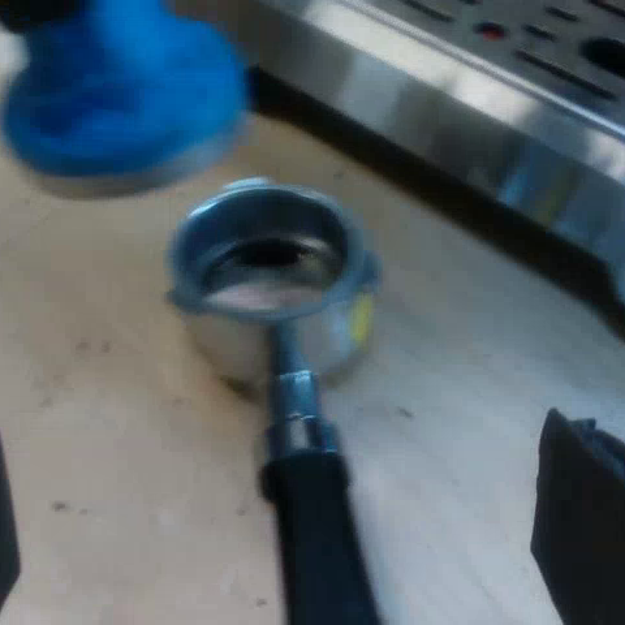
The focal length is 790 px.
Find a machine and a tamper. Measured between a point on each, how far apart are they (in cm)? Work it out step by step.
Machine: at (518, 117), depth: about 25.2 cm
Tamper: at (121, 91), depth: about 14.0 cm
Offset across the image: about 10.7 cm
Depth offset = 25.2 - 14.0 = 11.2 cm
Total distance = sqrt(offset across the image^2 + depth offset^2) = sqrt(10.7^2 + 11.2^2) = 15.5 cm
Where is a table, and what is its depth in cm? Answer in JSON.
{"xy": [37, 366], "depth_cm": 25.2}
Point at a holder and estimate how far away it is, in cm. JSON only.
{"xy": [272, 281], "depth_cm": 25.5}
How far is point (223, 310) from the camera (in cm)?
21.6
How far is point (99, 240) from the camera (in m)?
0.288
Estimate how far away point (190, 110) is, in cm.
14.4
